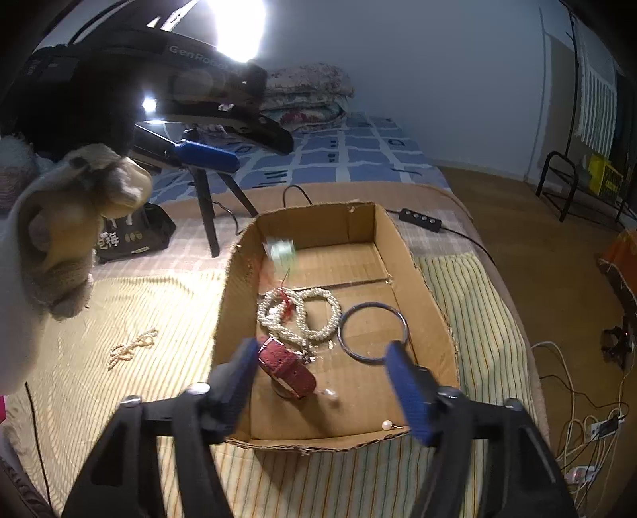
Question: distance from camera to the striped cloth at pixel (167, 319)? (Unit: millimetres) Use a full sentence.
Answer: The distance from the camera to the striped cloth at pixel (167, 319) is 272 mm.

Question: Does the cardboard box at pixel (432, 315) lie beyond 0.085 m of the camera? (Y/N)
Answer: Y.

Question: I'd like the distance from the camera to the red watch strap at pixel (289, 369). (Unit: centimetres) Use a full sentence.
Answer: The red watch strap at pixel (289, 369) appears at a camera distance of 16.0 cm.

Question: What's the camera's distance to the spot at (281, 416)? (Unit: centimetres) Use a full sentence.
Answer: The distance between the lens and the spot at (281, 416) is 18.4 cm.

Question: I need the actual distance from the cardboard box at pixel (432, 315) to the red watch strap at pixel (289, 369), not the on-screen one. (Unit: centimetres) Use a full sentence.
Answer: The distance separating the cardboard box at pixel (432, 315) and the red watch strap at pixel (289, 369) is roughly 12.0 cm.

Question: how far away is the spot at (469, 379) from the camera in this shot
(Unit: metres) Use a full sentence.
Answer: Along the camera's viewing axis, the spot at (469, 379) is 0.186 m out.

